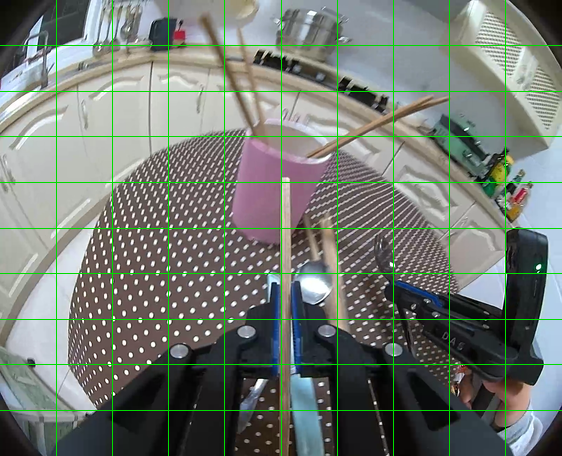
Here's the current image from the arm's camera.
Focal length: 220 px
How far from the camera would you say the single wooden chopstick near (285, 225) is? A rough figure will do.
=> About 13 cm
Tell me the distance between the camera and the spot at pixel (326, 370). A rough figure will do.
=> About 6 cm
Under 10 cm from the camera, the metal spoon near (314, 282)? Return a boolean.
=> False
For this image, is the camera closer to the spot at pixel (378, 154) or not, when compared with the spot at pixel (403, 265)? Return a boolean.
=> False
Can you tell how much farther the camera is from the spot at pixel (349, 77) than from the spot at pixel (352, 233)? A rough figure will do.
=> About 36 cm
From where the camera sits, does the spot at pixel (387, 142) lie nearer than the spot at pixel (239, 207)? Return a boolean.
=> False
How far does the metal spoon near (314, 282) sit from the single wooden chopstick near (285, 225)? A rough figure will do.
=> About 10 cm
